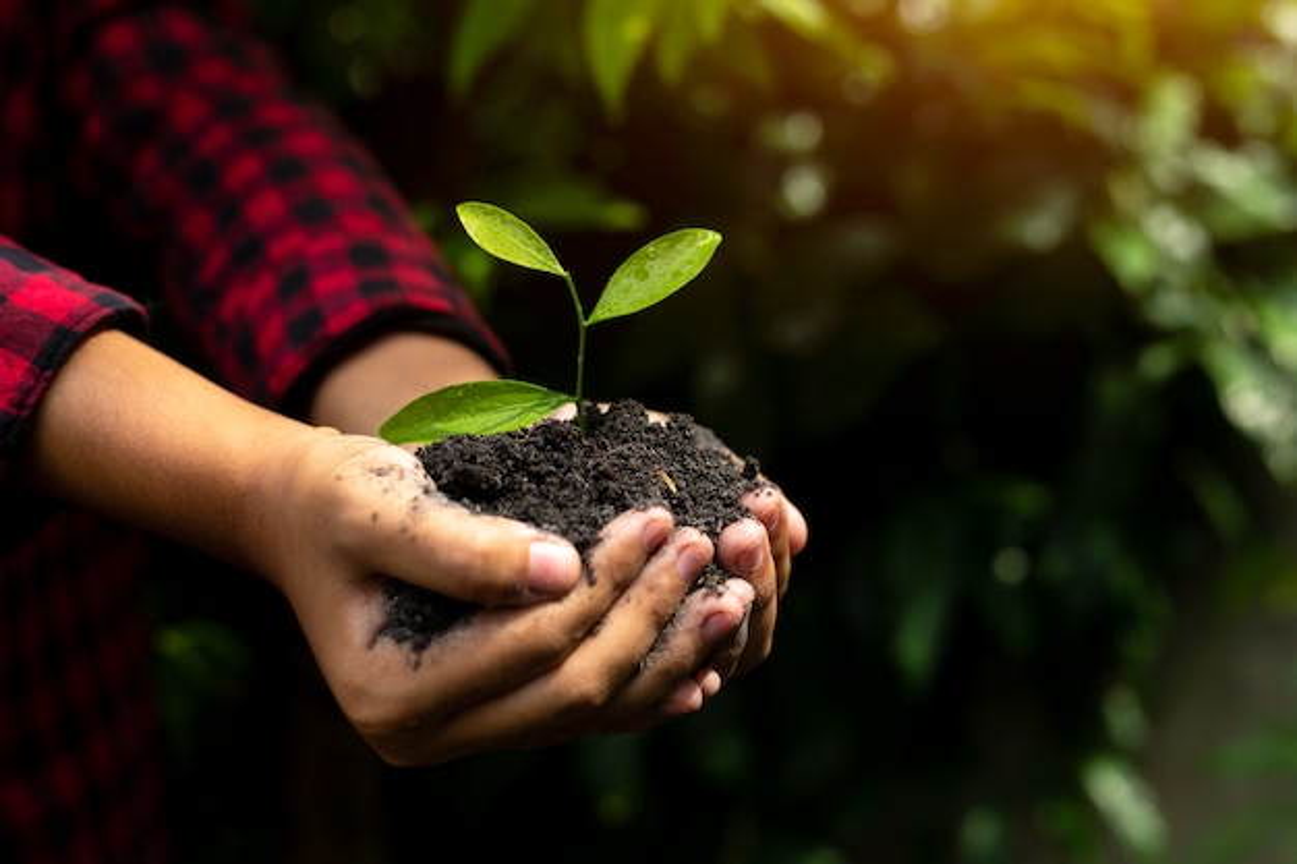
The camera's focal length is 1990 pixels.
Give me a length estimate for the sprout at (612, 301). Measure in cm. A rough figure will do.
The maximum extent of the sprout at (612, 301) is roughly 10 cm.
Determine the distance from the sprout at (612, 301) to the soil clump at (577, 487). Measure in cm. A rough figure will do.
In the real scene, the sprout at (612, 301) and the soil clump at (577, 487) are separated by 5 cm, point to point.
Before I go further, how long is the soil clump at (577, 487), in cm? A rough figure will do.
Physically, the soil clump at (577, 487) is about 10 cm in length.
